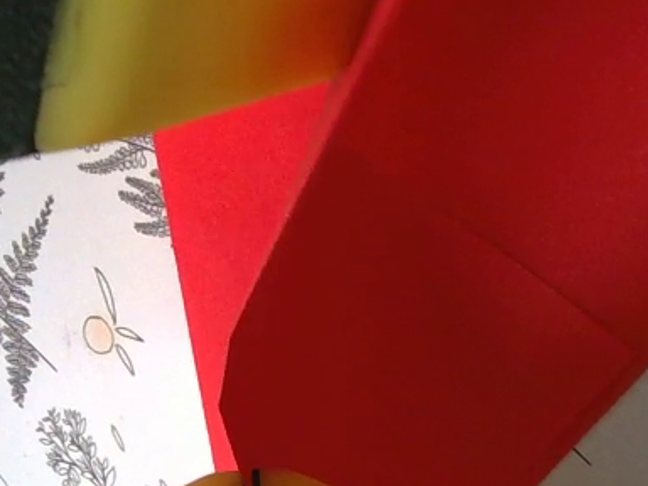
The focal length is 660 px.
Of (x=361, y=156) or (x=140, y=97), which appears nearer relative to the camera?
(x=140, y=97)

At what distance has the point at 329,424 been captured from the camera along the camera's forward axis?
0.106 metres

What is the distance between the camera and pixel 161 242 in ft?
0.399

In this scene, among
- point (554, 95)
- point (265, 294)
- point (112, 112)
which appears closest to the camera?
point (112, 112)

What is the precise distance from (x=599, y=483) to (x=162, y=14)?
8.3 centimetres

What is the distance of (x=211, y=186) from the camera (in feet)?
0.375

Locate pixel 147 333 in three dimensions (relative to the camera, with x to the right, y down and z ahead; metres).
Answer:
(-0.034, 0.018, 0.125)

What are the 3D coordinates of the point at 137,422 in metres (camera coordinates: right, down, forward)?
(-0.037, 0.036, 0.128)

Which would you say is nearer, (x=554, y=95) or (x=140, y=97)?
(x=140, y=97)

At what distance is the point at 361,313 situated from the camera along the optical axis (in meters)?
0.102

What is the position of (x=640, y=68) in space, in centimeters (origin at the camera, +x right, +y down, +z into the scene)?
(3.8, -2.1, 8.4)

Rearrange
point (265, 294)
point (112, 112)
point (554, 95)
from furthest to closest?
point (265, 294) → point (554, 95) → point (112, 112)

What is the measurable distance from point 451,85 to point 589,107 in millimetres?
17

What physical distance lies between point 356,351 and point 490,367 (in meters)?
0.020

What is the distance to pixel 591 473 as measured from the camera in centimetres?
9.2

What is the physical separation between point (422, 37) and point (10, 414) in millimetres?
122

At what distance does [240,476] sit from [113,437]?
56 millimetres

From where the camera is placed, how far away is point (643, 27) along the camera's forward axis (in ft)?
0.273

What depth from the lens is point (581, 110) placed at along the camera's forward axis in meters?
0.087

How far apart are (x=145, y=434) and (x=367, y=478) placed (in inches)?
1.87

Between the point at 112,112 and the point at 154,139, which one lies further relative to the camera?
the point at 154,139

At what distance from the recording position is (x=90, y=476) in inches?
5.31

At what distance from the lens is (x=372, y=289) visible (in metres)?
0.101
